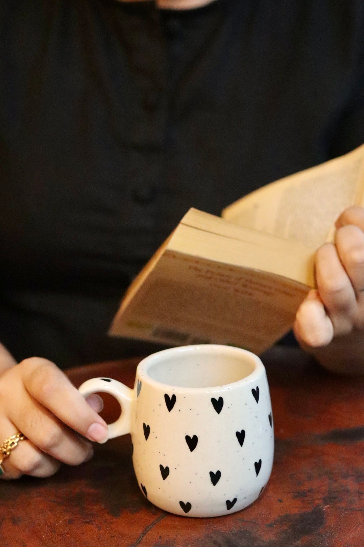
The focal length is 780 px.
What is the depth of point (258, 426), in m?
0.467
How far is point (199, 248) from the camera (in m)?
0.520
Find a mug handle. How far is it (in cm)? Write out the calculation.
Position in the image: (119, 396)
Opposite edges: (97, 378), (130, 432)
Span in pixels = √((130 − 97)² + (432 − 378)²) = 63 px
Actual span ≈ 4.0 cm
Depth = focal length × actual span / span in pixels = 780 × 4.0 / 63 = 49.5 cm
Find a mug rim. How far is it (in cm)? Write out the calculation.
Position in the image: (199, 349)
Opposite edges: (136, 369), (263, 365)
Span in pixels = √((263 − 136)² + (369 − 365)²) = 127 px
Actual span ≈ 8.0 cm
Depth = focal length × actual span / span in pixels = 780 × 8.0 / 127 = 49.1 cm
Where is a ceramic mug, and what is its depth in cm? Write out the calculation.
Position in the image: (197, 428)
Opposite edges: (160, 351), (238, 510)
Span in pixels = √((238 − 160)² + (510 − 351)²) = 177 px
Actual span ≈ 10.5 cm
Depth = focal length × actual span / span in pixels = 780 × 10.5 / 177 = 46.3 cm
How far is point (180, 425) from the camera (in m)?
0.455
